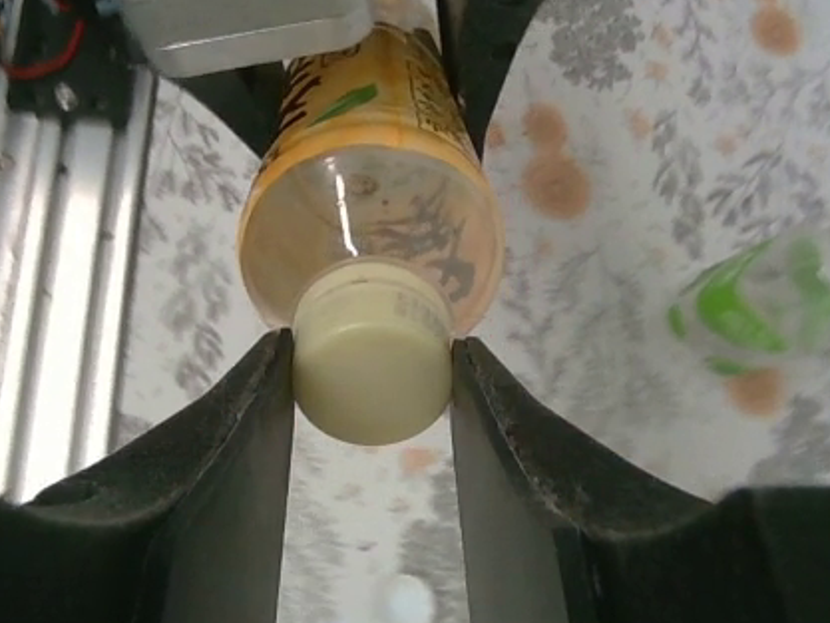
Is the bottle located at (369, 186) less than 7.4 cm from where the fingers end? yes
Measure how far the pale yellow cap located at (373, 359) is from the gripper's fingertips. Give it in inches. 0.4 in
